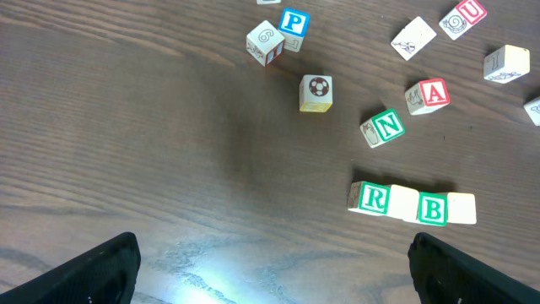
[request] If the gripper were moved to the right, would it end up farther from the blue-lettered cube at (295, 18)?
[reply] No.
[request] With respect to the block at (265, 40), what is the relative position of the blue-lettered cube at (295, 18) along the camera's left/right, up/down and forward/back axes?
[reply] 33 millimetres to the right, then 28 millimetres up, then 8 millimetres forward.
